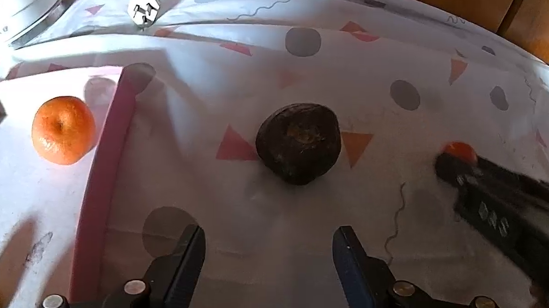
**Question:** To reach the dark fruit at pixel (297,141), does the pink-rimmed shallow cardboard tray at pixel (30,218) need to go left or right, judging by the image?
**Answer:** Right

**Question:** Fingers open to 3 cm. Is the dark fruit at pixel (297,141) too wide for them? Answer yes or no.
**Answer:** Yes

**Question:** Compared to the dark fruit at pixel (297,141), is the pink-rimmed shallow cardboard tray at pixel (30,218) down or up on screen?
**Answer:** Down

